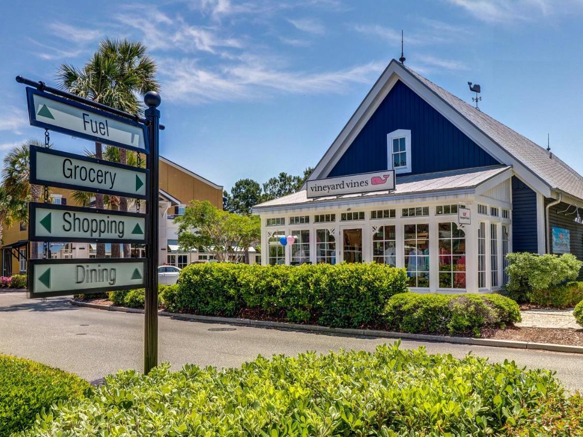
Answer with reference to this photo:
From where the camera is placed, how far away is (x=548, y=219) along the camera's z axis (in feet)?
57.1

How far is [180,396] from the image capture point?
3.14m

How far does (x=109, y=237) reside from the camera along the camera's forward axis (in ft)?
13.5

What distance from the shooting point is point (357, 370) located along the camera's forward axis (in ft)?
12.4

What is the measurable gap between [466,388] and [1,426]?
329 cm

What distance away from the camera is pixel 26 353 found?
9.96m

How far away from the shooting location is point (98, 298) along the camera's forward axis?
877 inches

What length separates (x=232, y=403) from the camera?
2.92 meters

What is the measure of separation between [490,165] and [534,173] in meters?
1.60

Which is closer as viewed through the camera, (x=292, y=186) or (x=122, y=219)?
(x=122, y=219)

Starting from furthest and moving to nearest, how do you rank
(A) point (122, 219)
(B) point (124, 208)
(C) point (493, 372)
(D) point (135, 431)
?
(B) point (124, 208)
(A) point (122, 219)
(C) point (493, 372)
(D) point (135, 431)

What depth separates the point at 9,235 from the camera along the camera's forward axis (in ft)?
159

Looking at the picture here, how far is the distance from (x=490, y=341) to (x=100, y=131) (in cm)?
883

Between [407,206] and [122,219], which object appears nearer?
[122,219]

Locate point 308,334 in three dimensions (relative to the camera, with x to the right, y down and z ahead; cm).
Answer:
(41, 284, 1179)

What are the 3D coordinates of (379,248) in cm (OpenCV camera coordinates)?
(308, 106, 1701)

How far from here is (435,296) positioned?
37.3ft

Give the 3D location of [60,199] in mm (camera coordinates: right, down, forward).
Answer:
(-19217, -1621, 39996)

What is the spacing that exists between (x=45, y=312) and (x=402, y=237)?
13773 mm

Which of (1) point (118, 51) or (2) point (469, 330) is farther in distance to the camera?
(1) point (118, 51)

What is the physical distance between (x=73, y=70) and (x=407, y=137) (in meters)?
15.0

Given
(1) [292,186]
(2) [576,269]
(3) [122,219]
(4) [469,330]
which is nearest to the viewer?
(3) [122,219]

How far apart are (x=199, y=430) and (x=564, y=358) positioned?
328 inches
